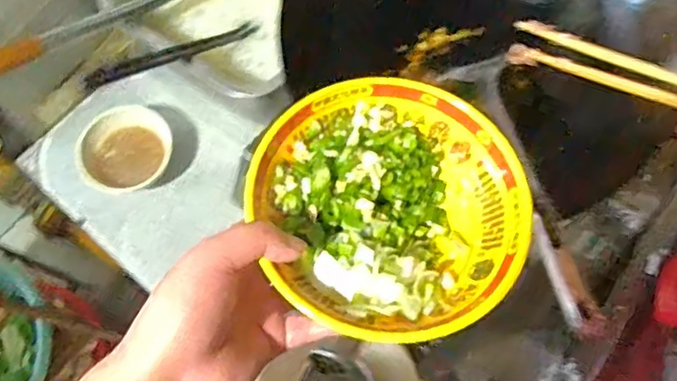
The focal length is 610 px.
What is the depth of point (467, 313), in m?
0.366
